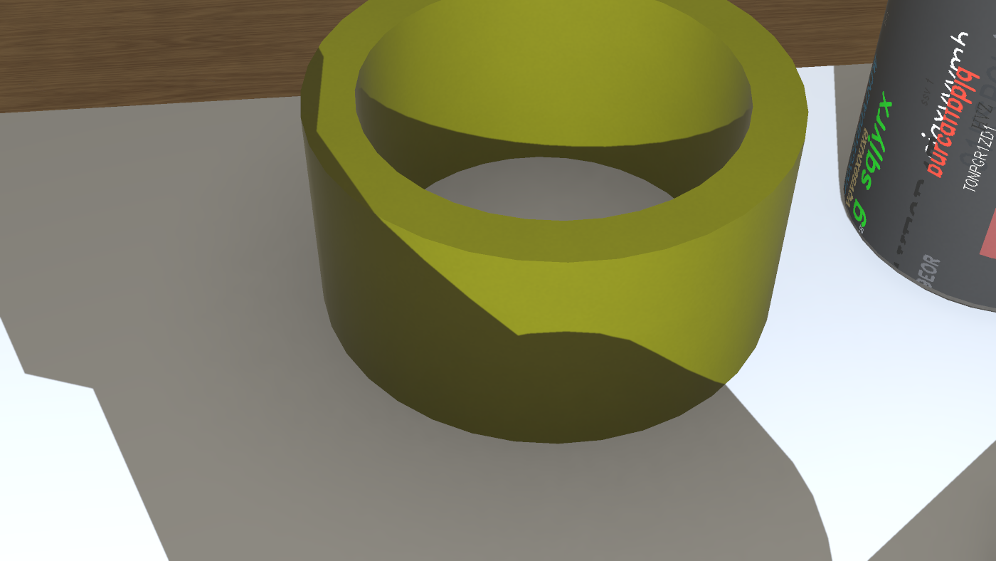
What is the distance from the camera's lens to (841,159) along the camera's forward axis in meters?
0.314

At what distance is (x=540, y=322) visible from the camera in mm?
230

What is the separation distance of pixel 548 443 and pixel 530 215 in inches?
2.58

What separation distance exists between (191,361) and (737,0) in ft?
4.582

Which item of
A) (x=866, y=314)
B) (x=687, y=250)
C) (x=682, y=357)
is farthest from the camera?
(x=866, y=314)

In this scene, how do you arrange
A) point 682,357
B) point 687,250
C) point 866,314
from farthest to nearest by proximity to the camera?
point 866,314
point 682,357
point 687,250

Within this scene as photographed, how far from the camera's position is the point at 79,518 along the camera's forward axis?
24.0 cm

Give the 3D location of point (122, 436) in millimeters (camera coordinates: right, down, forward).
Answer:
(-72, 30, 254)

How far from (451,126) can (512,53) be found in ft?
0.072

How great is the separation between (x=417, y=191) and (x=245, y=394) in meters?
0.060

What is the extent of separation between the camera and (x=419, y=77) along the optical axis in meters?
0.284

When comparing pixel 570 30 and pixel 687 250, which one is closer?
pixel 687 250

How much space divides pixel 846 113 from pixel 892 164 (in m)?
0.060

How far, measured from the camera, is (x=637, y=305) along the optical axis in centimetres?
22.9

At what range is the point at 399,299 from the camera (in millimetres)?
238

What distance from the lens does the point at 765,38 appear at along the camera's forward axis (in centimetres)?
26.6

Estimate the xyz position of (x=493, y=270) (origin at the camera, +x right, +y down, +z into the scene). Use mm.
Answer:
(-1, -2, 223)

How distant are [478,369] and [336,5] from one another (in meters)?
1.380

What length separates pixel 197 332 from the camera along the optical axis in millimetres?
273

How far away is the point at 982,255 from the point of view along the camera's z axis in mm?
264

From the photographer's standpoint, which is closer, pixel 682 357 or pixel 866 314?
pixel 682 357

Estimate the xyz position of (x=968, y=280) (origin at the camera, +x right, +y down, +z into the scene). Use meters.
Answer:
(0.096, 0.000, 0.270)

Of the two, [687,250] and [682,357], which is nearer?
[687,250]
